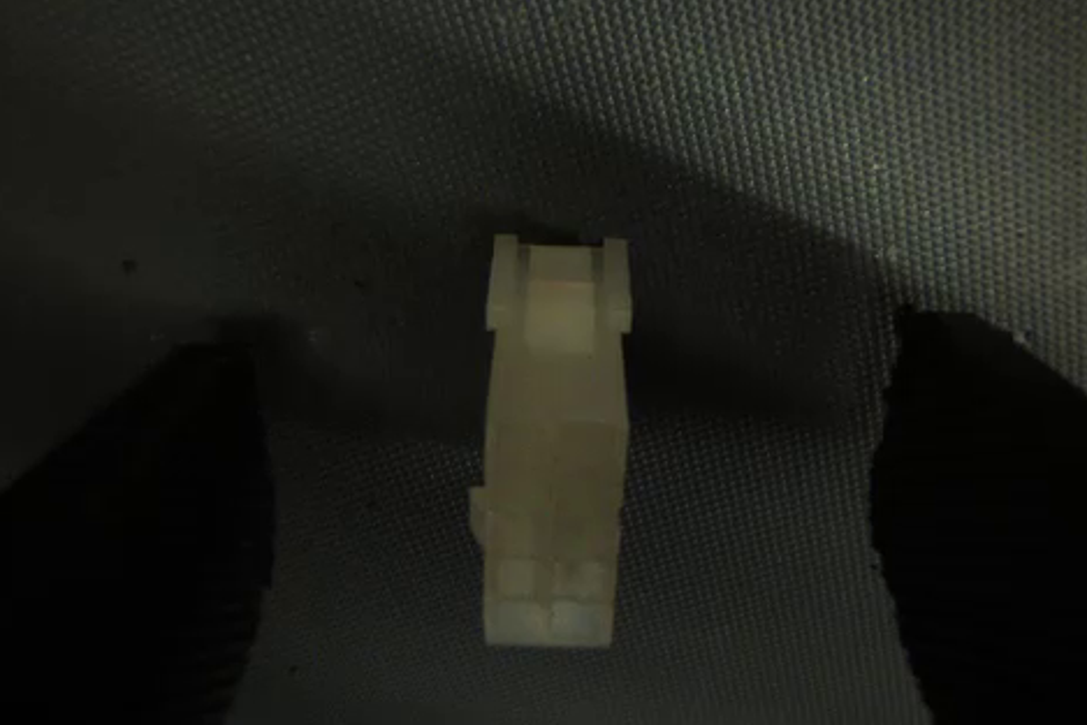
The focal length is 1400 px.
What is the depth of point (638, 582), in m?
0.133
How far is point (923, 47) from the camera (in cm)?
11.0
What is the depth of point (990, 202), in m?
0.116
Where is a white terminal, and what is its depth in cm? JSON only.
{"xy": [562, 450], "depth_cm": 9.9}
